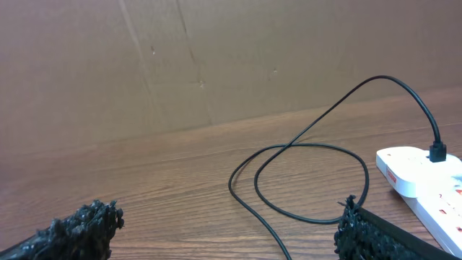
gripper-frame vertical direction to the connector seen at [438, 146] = down
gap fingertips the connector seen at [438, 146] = 11 in
